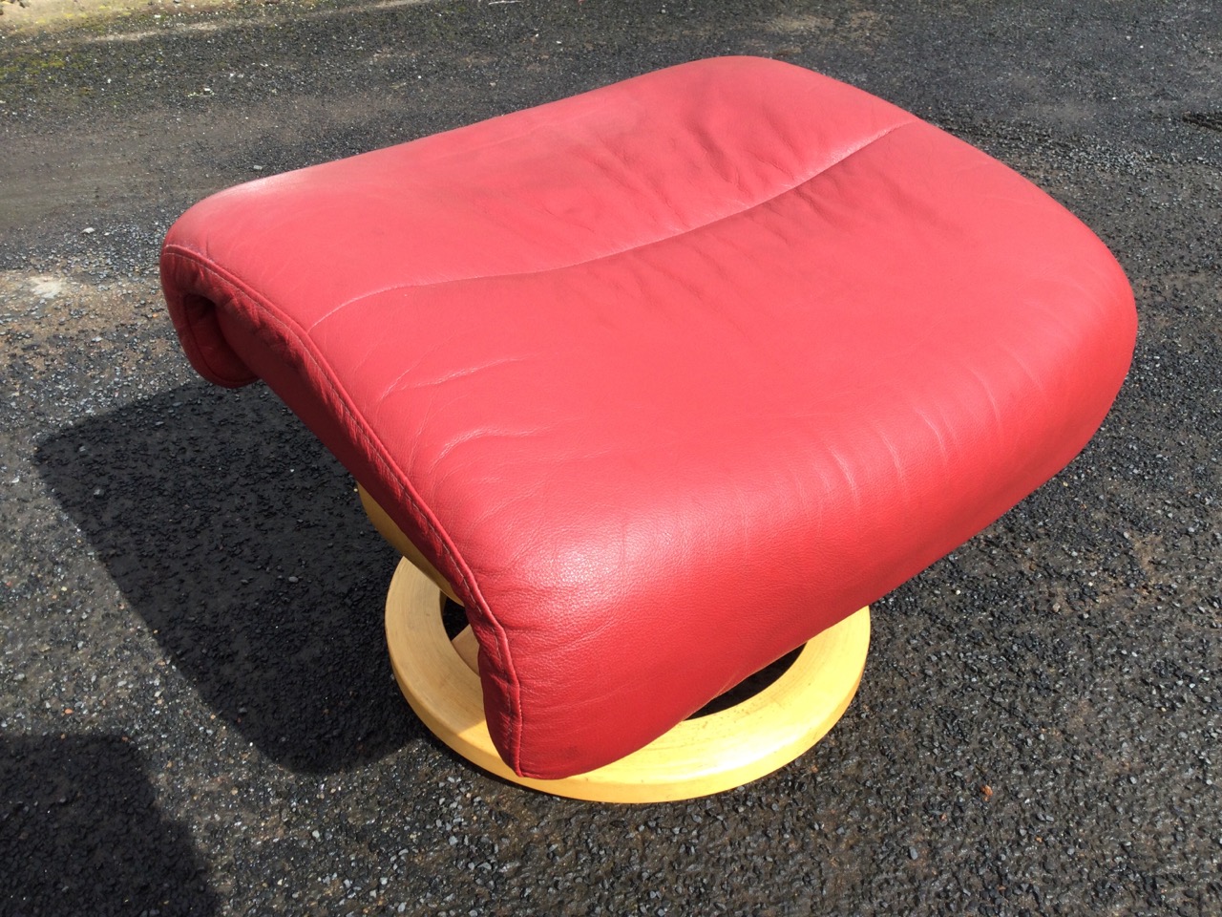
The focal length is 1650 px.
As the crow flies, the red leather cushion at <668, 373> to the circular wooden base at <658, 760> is 28.7cm.
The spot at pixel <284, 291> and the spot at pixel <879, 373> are 37.6cm apart.
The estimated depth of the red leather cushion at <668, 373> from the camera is 102.7cm.
